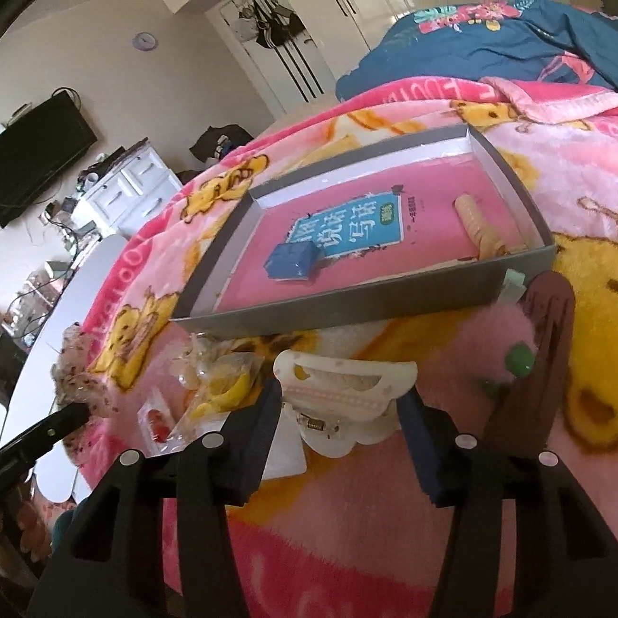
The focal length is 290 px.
Query: Would cropping away the right half of this picture keep the beige ribbed comb-like clip in view?
A) no
B) yes
Result: A
Query: On which side should I place a label so it stays clear of the beige ribbed comb-like clip, left or right?
A) right
B) left
Result: B
Query: Which side edge of the image, right or left, would the red stud reach if pushed sideways along the longest route out?
A) left
B) right
Result: B
Query: Scanning the photo from top to bottom, which of the beige ribbed comb-like clip or the red stud would you reach first?
A) the red stud
B) the beige ribbed comb-like clip
Result: B
